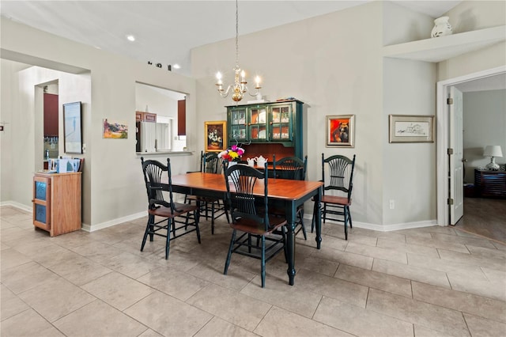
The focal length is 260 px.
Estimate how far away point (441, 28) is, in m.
3.56
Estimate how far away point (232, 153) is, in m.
3.03
